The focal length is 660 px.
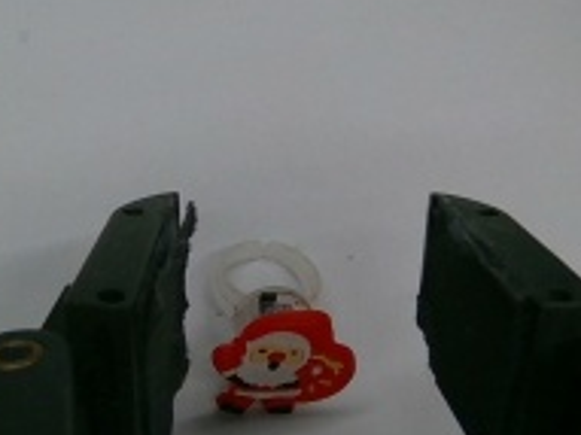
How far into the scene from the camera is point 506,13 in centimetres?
19.7

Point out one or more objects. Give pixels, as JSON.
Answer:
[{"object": "small toy ring", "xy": [275, 336]}]

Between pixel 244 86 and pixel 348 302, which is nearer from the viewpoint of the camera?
pixel 348 302

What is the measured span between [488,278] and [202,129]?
85 millimetres

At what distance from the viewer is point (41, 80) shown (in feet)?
0.48

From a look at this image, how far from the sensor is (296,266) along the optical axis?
13.8cm

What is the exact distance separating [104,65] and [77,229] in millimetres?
44

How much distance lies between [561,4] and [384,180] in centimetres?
9.5

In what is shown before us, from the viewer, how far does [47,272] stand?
0.416ft

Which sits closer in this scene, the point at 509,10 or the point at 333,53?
the point at 333,53

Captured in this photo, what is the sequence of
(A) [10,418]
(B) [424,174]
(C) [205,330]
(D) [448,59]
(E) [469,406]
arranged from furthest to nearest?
(D) [448,59] > (B) [424,174] > (C) [205,330] > (E) [469,406] > (A) [10,418]

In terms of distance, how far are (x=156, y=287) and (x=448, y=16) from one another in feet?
0.46

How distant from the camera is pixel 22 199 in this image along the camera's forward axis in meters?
0.13

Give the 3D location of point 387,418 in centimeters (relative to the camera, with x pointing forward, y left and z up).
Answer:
(12.8, -1.9, -3.9)

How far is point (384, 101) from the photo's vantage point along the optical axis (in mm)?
169

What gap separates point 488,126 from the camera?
0.566ft

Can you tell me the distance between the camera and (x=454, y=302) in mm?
95

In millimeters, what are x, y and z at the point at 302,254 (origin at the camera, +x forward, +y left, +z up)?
(140, -2, -8)
